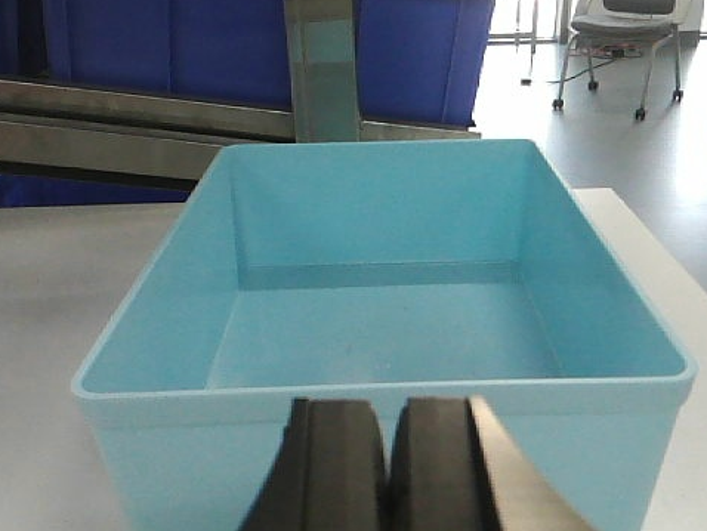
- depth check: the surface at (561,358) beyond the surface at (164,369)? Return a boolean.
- True
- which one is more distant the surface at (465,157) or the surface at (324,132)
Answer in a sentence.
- The surface at (324,132) is the farther one.
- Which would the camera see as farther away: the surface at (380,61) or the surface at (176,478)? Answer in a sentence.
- That would be the surface at (380,61).
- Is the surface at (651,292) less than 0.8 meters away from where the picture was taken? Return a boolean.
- True
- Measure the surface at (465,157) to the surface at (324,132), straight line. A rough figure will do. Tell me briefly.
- 0.22 meters or so.
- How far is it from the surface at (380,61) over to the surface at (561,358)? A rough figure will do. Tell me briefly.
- roughly 0.44 meters
